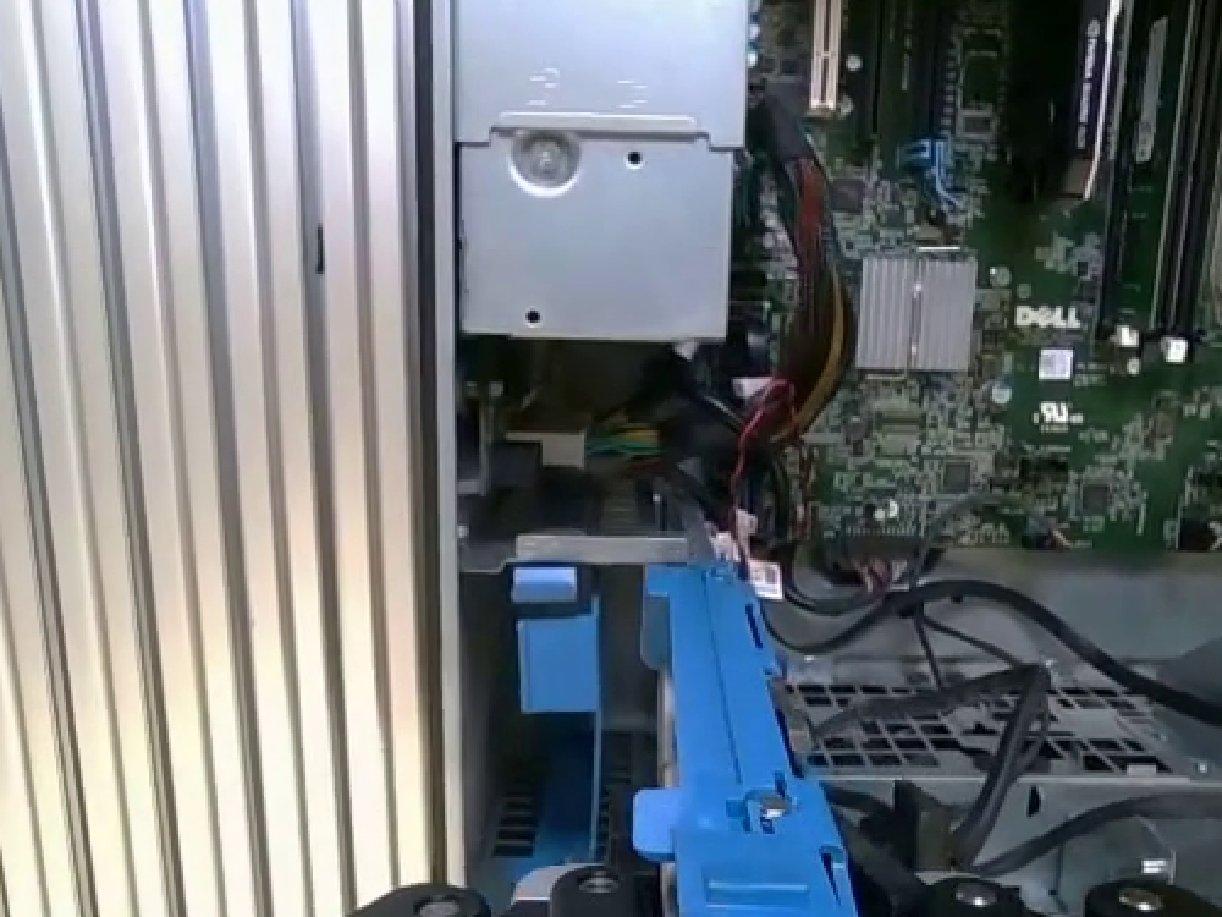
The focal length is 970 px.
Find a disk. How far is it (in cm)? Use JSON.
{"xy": [751, 905], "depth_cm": 10.4}
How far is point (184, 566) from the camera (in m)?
0.423
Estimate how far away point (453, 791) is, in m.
0.256
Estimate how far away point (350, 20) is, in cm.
37.2
